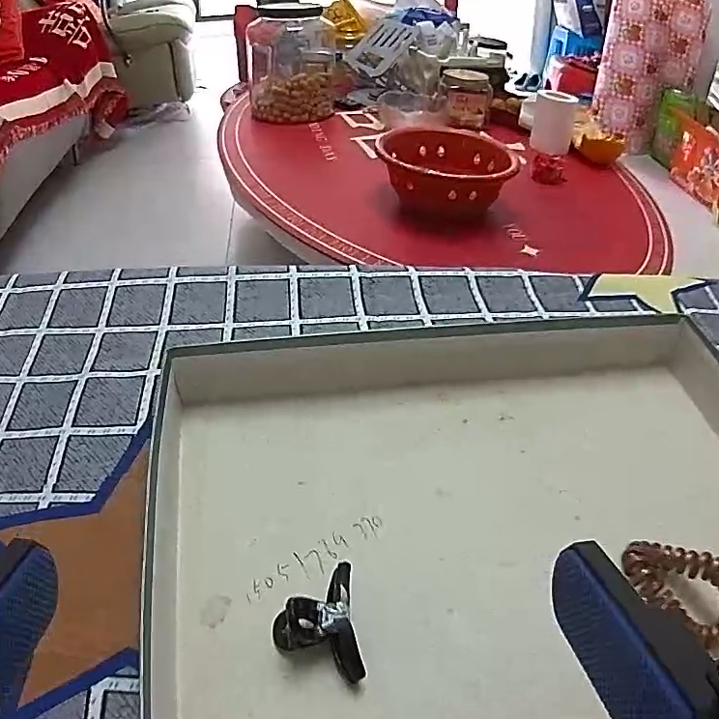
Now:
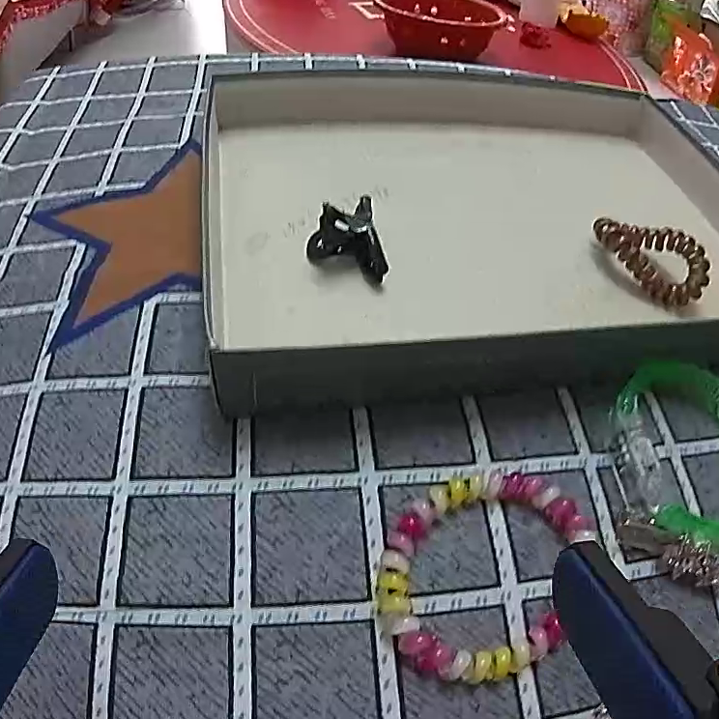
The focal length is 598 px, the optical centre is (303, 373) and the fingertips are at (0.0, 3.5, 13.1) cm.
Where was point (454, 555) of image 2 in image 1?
out of view
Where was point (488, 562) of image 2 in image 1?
out of view
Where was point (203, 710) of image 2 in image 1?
out of view
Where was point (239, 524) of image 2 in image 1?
out of view
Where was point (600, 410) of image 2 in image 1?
out of view
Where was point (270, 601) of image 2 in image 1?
out of view
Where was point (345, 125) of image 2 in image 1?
[329, 398]
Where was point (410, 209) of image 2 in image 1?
[400, 552]
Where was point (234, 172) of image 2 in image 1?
[194, 488]
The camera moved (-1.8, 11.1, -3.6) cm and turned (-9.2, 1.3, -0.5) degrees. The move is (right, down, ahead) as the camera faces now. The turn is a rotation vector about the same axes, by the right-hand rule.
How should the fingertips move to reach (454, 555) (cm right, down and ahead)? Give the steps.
Match in image 1: out of view, so can't triangulate
Estimated depth ≈ 17.0 cm
Right of the camera ≈ 4.5 cm
Down from the camera ≈ 5.5 cm
Offset = (right, down, depth) − fingertips = (4.5, 5.5, 17.0) − (0.0, 3.5, 13.1) = (4.5, 2.0, 3.9) cm
Between the fingers? no
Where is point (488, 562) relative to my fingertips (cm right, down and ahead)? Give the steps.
Match in image 1: out of view, so can't triangulate
Estimated depth ≈ 16.8 cm
Right of the camera ≈ 5.6 cm
Down from the camera ≈ 5.7 cm
Offset = (right, down, depth) − fingertips = (5.6, 5.7, 16.8) − (0.0, 3.5, 13.1) = (5.6, 2.2, 3.7) cm
Between the fingers? no
